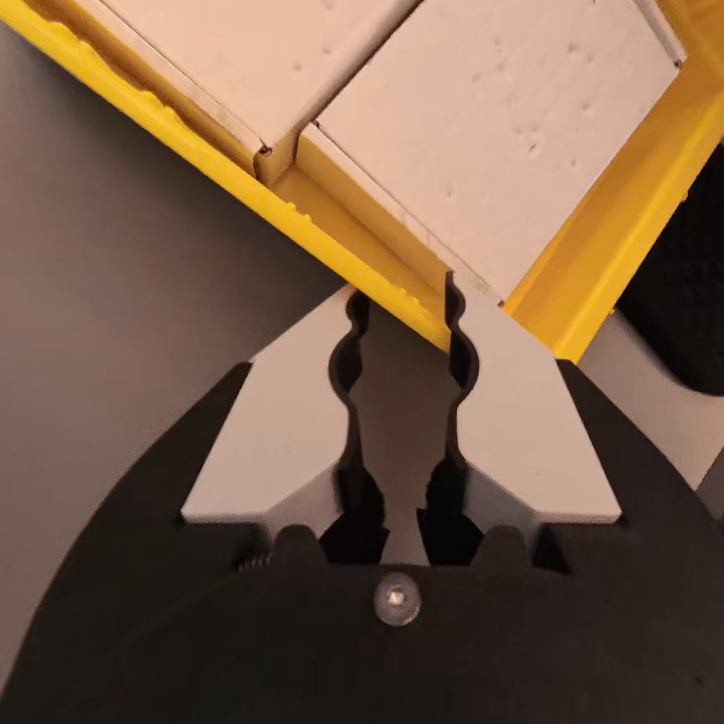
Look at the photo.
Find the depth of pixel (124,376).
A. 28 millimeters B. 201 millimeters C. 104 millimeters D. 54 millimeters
B. 201 millimeters
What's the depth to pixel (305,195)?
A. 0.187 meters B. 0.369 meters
A. 0.187 meters
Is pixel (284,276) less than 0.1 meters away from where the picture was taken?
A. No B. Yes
A. No
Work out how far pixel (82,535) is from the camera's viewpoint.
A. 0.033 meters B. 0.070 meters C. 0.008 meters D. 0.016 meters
B. 0.070 meters
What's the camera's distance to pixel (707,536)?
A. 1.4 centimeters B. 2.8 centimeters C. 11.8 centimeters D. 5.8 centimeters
D. 5.8 centimeters
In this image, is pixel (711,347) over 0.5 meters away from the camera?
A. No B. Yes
A. No
